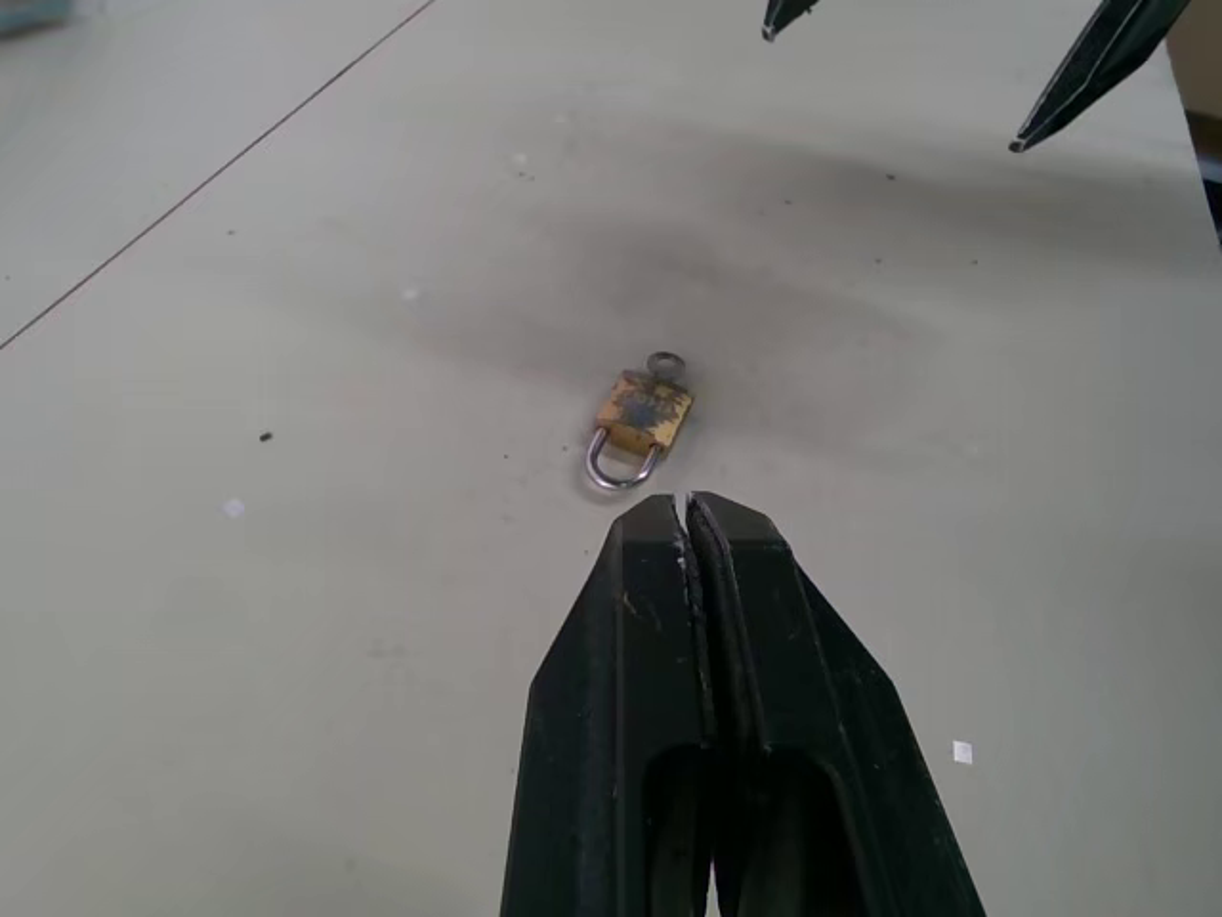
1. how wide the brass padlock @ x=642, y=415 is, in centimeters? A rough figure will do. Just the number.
2
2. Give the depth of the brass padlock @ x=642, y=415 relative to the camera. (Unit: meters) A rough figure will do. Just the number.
0.21
